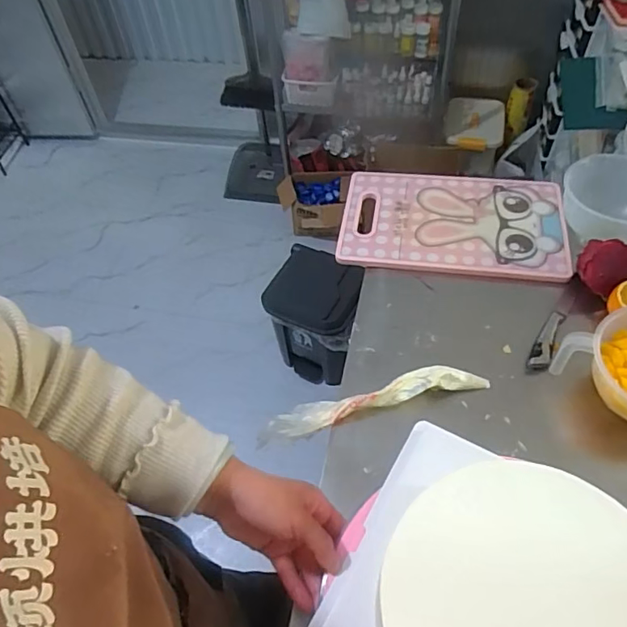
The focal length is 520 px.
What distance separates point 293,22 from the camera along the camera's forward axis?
64.44 inches

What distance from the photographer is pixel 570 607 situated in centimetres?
34.0

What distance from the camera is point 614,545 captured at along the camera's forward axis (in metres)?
0.352

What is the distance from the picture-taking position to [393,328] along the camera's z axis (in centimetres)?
74.7

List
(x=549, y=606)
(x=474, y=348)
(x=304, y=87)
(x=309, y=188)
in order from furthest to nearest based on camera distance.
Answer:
(x=309, y=188), (x=304, y=87), (x=474, y=348), (x=549, y=606)

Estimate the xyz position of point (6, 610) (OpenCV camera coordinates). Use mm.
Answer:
(-154, 149, 261)

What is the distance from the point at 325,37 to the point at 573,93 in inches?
29.01

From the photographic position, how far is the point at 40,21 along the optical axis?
2.209 m

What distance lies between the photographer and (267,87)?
179.8cm

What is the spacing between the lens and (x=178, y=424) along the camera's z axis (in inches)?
18.05

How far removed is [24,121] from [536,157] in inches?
84.36

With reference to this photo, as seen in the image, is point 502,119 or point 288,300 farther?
point 502,119

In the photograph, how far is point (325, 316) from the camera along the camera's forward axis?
4.196 ft

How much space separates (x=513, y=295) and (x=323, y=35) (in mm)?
1182

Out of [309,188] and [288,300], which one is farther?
[309,188]

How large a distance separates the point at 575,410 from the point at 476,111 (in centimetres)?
136.8

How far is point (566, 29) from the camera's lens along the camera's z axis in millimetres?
1536

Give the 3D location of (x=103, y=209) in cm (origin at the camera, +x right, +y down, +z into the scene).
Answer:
(-86.0, -42.4, 212.8)

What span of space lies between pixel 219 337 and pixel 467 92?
1.193 m

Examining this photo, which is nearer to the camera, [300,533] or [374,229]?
[300,533]

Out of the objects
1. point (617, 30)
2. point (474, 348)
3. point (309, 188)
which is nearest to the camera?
point (474, 348)

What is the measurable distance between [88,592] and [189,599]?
17.9 cm

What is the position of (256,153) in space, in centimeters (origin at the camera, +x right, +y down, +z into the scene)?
(-22.5, -63.3, 205.8)
